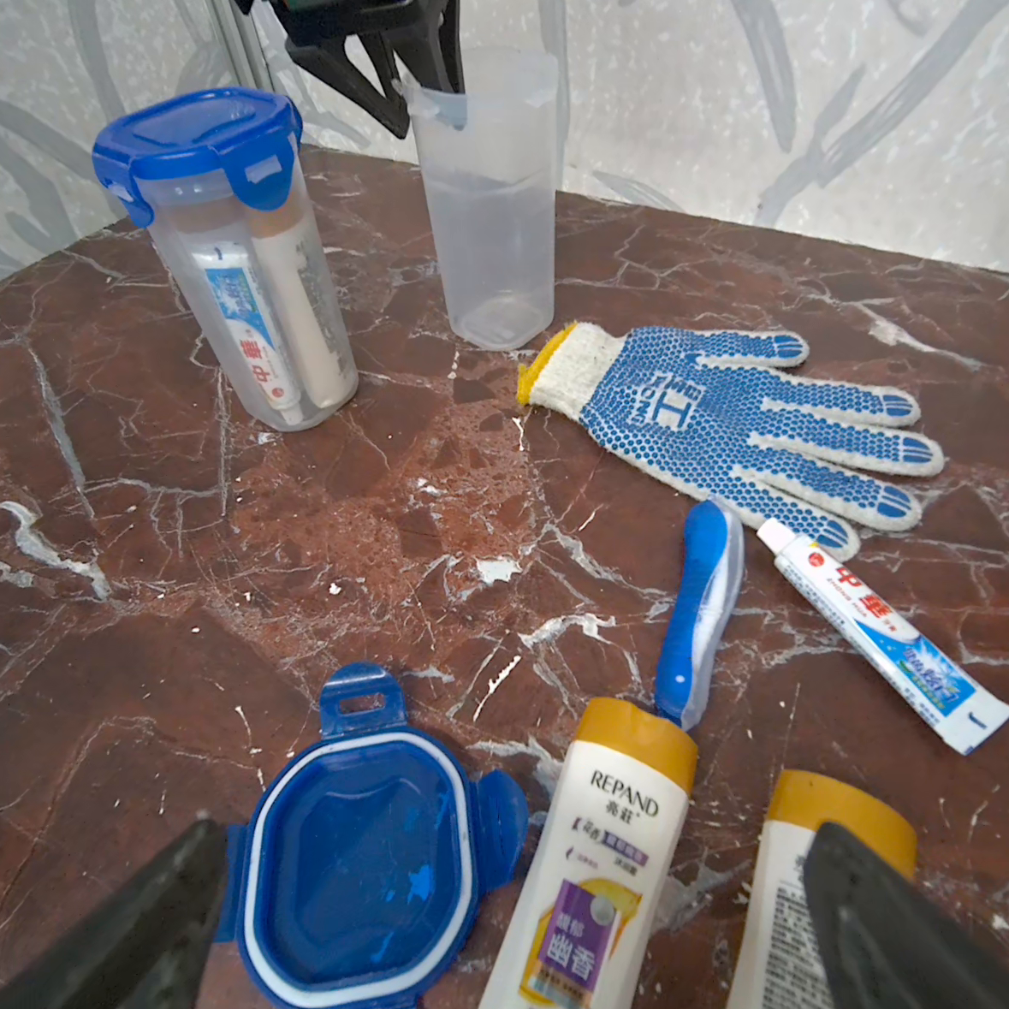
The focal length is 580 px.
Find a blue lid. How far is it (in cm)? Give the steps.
Pixel: (230, 130)
Endpoints: (95, 169), (299, 142)
Apparent size = √((299 - 95)² + (169 - 142)²) = 206 px
True size ≈ 8.6 cm
Distance from the camera = focal length · true size / apparent size = 580 · 8.6 / 206 = 24.2 cm
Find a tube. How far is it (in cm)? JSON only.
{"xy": [932, 682], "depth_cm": 22.0}
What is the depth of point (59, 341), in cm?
43.8
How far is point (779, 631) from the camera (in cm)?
24.6
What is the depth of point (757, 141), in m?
0.46
